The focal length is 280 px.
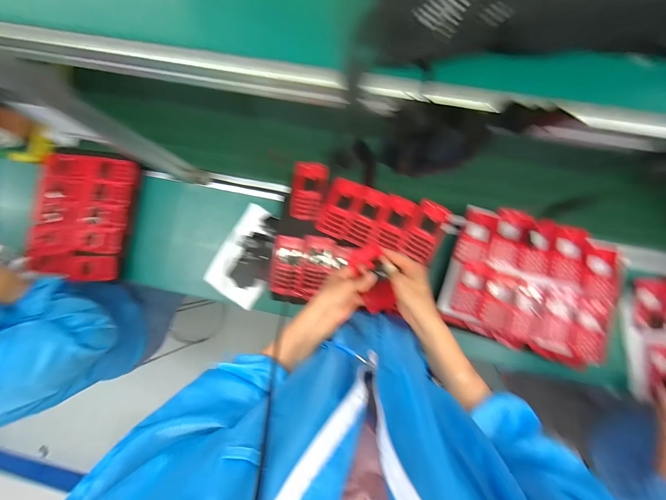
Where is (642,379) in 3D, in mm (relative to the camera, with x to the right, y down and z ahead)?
(741, 309, 681)

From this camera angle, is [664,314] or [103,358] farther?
[103,358]

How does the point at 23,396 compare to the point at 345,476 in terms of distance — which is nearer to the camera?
the point at 345,476

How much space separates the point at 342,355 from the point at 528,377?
4.203ft

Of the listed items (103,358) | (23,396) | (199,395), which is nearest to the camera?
(199,395)

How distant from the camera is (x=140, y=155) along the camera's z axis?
2.143 ft

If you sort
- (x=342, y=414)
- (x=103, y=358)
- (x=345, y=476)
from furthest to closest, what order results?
(x=103, y=358), (x=342, y=414), (x=345, y=476)

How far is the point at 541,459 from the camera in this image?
33.7 centimetres

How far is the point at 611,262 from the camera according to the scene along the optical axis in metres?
0.626

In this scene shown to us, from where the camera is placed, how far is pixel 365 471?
237mm

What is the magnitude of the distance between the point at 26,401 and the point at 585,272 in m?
1.287

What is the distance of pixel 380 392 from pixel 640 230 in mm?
1015

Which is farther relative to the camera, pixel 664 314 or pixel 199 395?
pixel 664 314

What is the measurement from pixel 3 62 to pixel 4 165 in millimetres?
834

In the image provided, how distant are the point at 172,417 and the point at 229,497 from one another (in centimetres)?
14.1

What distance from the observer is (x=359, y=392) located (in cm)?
29.6

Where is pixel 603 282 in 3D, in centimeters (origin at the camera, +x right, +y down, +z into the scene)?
(59.1, 7.0, 62.1)

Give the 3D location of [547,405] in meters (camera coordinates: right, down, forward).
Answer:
(0.884, 0.641, 1.170)

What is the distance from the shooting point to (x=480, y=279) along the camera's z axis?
644mm

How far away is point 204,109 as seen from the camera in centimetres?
81.8

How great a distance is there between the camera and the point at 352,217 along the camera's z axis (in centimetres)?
61.3

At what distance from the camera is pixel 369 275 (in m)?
0.490

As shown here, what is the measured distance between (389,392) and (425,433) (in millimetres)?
55
